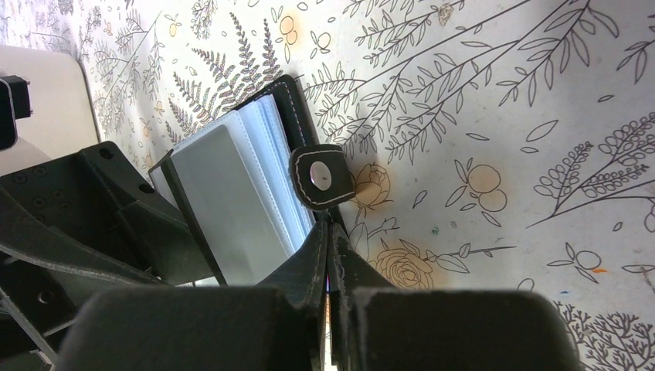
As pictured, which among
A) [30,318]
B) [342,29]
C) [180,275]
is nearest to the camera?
[342,29]

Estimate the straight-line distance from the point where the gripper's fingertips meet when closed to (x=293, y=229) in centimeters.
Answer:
1.8

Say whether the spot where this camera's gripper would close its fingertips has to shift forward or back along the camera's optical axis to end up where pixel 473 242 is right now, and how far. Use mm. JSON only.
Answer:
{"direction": "back", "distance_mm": 33}

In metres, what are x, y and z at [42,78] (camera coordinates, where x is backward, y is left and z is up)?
(-0.305, 0.266, 0.102)

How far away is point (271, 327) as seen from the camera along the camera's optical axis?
32 mm

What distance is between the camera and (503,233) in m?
0.109

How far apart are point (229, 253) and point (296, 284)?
0.365 ft

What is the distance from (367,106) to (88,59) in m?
0.323

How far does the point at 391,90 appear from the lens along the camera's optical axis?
126 millimetres

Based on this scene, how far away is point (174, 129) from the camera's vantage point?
235 mm

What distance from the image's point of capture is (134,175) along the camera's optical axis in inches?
8.23

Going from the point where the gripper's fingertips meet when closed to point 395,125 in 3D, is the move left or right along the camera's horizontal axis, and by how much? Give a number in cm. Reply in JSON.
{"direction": "right", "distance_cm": 2.6}

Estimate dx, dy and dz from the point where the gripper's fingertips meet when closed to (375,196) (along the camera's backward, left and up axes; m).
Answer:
(0.011, -0.019, 0.015)

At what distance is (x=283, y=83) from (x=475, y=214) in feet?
0.326

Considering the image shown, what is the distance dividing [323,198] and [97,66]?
0.995ft

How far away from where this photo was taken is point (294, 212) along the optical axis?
15.4 cm

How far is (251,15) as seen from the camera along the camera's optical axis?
6.57 inches

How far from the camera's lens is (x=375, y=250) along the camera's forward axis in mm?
144

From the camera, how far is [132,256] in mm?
209

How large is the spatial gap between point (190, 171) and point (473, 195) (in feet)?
0.461

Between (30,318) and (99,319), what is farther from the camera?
(30,318)

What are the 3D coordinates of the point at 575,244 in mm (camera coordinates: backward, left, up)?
(-97, -72, -16)

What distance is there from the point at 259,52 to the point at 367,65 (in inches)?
2.56

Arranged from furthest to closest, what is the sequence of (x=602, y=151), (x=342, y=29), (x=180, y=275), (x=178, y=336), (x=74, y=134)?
(x=74, y=134) > (x=180, y=275) > (x=342, y=29) > (x=602, y=151) > (x=178, y=336)

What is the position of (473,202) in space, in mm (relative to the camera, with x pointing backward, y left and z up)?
(-114, -49, -4)

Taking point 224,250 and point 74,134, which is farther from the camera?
point 74,134

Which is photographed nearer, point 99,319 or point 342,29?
point 99,319
